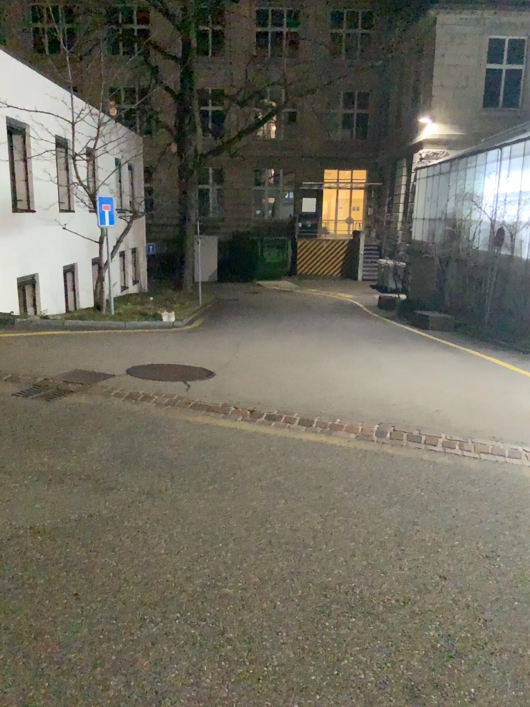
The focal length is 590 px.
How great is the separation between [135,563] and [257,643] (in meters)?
0.78

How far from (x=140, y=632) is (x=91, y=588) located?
39 cm

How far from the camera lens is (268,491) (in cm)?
372

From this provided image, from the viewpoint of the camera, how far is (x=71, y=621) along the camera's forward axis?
7.93 ft

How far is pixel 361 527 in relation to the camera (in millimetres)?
3332

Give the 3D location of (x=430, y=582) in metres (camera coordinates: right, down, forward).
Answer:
(0.80, 1.14, 2.83)

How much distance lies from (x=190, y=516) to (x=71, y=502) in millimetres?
703

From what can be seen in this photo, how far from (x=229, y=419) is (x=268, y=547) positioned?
190 cm

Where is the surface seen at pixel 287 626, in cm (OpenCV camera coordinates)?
(10, 118, 247)

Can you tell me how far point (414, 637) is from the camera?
2.45m

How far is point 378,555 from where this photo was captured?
3.05m

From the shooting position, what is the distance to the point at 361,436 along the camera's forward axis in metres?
4.70

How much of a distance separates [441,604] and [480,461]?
1864mm

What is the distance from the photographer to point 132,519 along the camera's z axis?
3264 millimetres

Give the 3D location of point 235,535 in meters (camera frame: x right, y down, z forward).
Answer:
(-0.16, 1.02, 3.16)

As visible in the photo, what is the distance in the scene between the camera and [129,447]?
14.0 ft

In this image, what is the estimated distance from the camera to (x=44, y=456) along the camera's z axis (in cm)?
404
